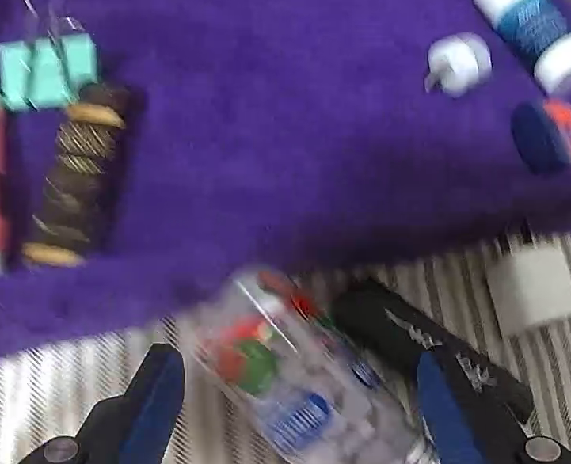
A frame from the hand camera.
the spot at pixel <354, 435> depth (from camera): 0.118 meters
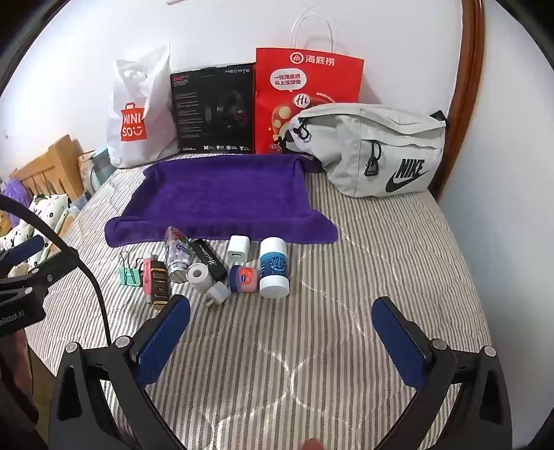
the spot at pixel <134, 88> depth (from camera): 0.339 meters
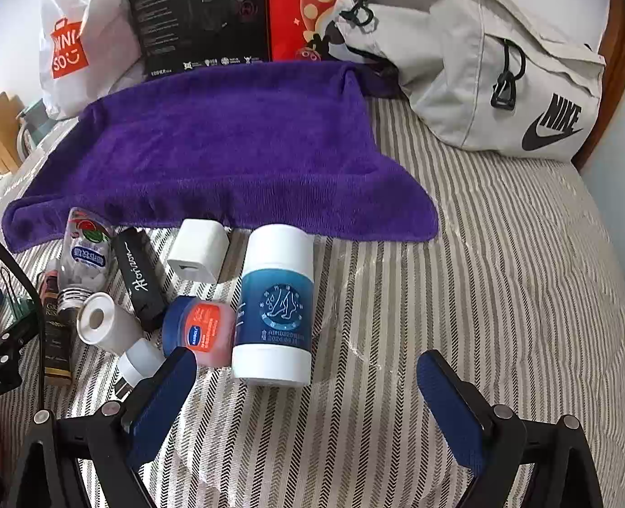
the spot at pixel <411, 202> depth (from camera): 0.165 meters
